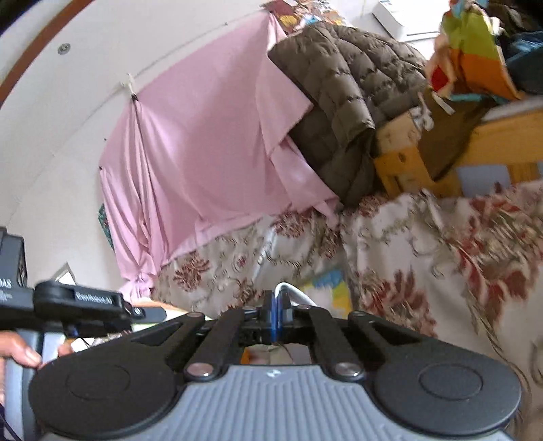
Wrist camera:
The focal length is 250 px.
Query: Say the depth of point (131, 318). Give it in mm. Return JSON.
Result: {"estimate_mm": 195}
Query: Estimate the real-world distance between point (277, 46) and point (128, 277). Give it in mm. Return JSON.
Result: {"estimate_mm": 1214}
Query: What's the distance from my viewpoint to point (277, 46)? Give it in mm. Return JSON.
Result: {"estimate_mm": 681}
